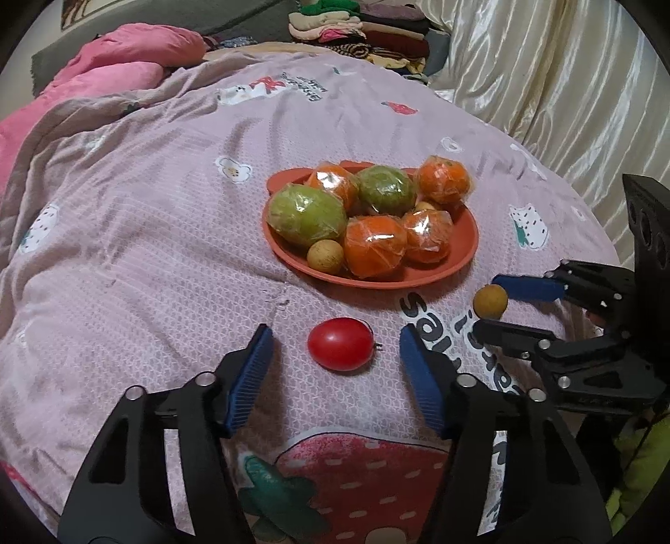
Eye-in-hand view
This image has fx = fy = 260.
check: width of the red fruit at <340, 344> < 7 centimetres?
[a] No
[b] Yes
[b] Yes
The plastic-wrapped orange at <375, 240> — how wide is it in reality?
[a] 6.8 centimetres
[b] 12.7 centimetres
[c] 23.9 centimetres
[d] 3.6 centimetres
[d] 3.6 centimetres
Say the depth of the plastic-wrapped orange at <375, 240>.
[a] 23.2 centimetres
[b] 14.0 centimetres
[b] 14.0 centimetres
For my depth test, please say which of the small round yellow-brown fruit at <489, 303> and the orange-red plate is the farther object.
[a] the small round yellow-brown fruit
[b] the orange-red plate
[b] the orange-red plate
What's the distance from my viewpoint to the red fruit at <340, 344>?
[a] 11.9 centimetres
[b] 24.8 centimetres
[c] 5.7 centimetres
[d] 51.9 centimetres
[a] 11.9 centimetres
